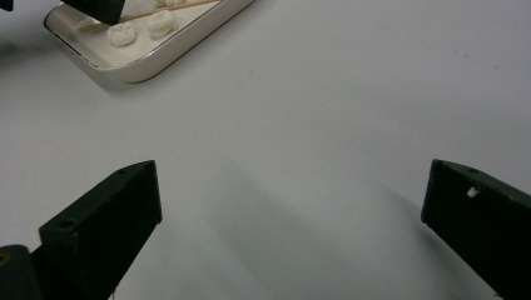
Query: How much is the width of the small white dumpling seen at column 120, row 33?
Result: ~0.022 m
